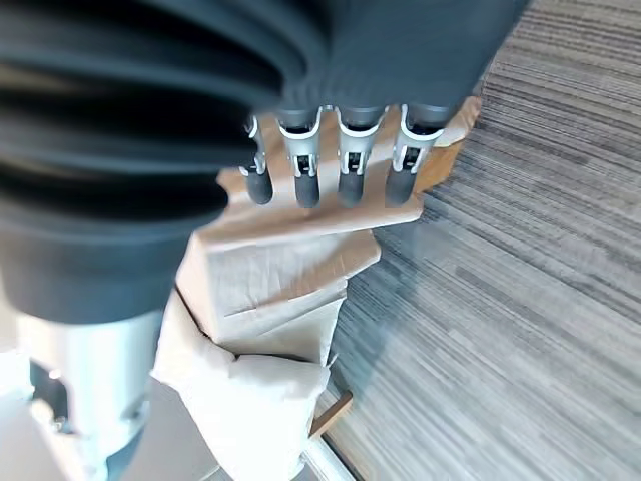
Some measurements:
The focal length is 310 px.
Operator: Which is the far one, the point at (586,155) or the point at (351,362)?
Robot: the point at (351,362)
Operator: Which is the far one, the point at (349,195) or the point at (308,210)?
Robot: the point at (308,210)
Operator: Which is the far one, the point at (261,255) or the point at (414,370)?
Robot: the point at (414,370)
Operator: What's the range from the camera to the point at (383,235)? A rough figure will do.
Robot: about 915 millimetres
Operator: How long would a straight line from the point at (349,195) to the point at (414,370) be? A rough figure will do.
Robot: about 1017 millimetres
